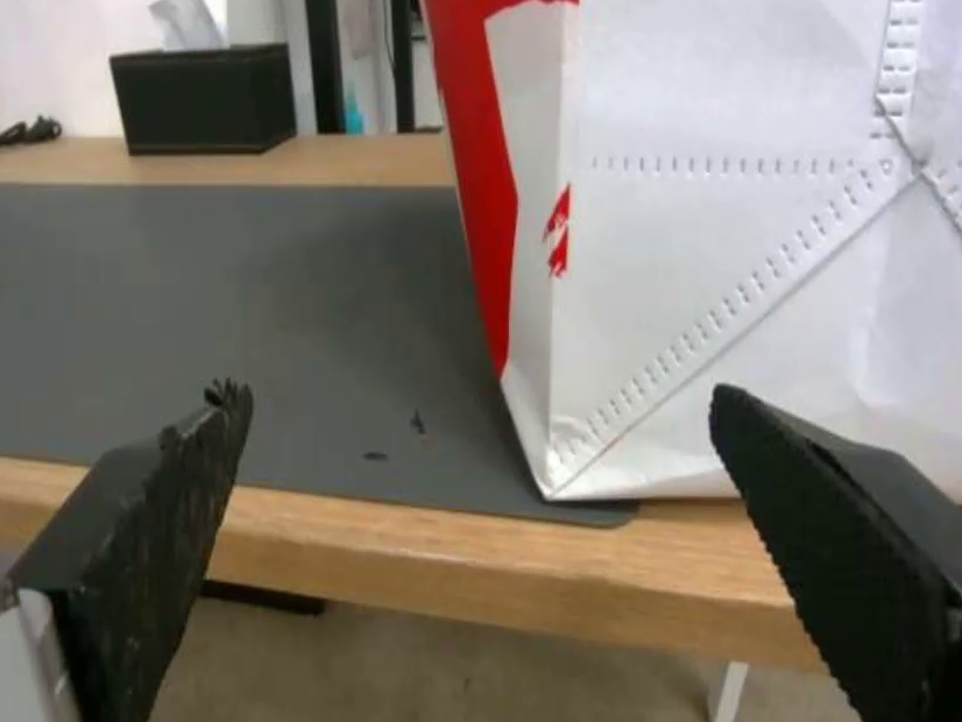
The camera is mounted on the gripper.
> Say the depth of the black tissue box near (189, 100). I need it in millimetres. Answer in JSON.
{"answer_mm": 742}
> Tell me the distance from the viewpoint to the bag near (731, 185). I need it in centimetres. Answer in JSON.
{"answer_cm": 18.1}
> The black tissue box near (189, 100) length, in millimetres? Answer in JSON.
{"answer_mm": 229}
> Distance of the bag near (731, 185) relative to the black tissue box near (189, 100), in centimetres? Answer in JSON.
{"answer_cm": 74.4}
